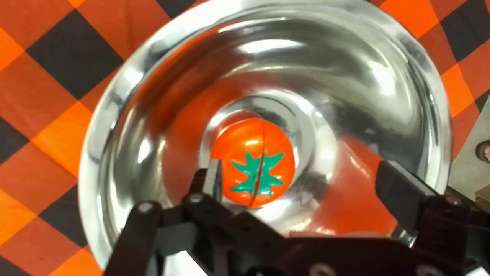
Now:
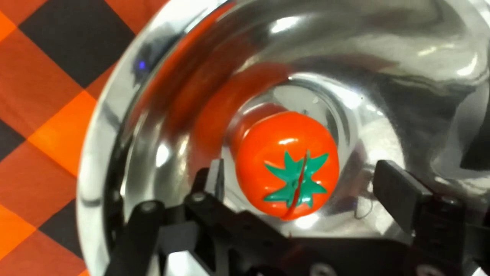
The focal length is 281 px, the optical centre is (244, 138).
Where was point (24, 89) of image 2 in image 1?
[29, 100]
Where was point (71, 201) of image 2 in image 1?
[66, 193]
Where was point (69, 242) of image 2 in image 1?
[64, 228]
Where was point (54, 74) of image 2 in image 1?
[54, 88]
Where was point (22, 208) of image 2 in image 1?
[25, 198]
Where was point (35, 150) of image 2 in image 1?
[37, 150]
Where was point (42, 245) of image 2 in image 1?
[41, 230]
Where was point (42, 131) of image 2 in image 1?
[43, 134]
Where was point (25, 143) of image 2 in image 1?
[28, 144]
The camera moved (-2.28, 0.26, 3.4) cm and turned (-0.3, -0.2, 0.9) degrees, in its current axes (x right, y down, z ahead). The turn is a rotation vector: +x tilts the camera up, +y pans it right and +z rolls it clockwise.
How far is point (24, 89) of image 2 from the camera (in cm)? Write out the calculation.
In image 1: (29, 100)
Lens distortion: small
Without the rotation = (29, 100) rotated by (0.3, 0.2, -0.9) degrees = (30, 102)
Parallax in y = 102 - 89 = 13 px
Pixels from centre = 102 - 138 = -36 px
Depth = (focal length * move down - pixels from centre * move ahead) / parallax = (281 * 0.26 - (-36) * 3.4) / 13 = (73.06 - (-122.4)) / 13 = 195.46 / 13 = 15.0 cm
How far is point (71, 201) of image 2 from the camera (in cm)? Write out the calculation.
In image 1: (66, 193)
Lens distortion: small
Without the rotation = (66, 193) rotated by (0.3, 0.2, -0.9) degrees = (68, 194)
Parallax in y = 194 - 201 = -7 px, too small to triangulate
Estimated depth ~ 17.0 cm
